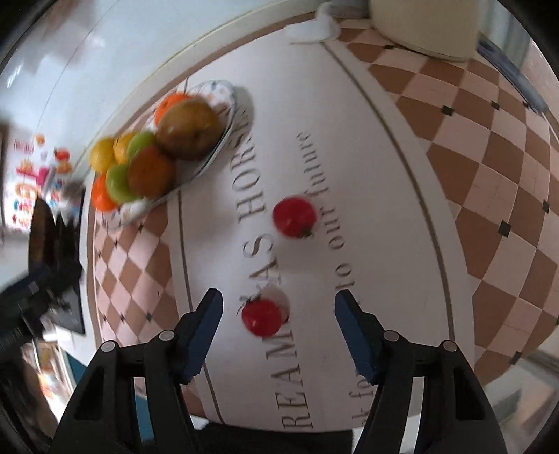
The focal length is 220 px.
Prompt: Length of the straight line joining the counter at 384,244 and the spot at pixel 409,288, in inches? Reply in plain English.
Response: The spot at pixel 409,288 lies at a distance from the counter at 384,244 of about 1.5 inches.

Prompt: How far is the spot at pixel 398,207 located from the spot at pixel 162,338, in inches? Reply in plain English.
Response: In the real scene, the spot at pixel 398,207 and the spot at pixel 162,338 are separated by 6.4 inches, point to point.

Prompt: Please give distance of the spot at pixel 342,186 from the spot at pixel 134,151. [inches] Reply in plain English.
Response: In the real scene, the spot at pixel 342,186 and the spot at pixel 134,151 are separated by 9.0 inches, point to point.

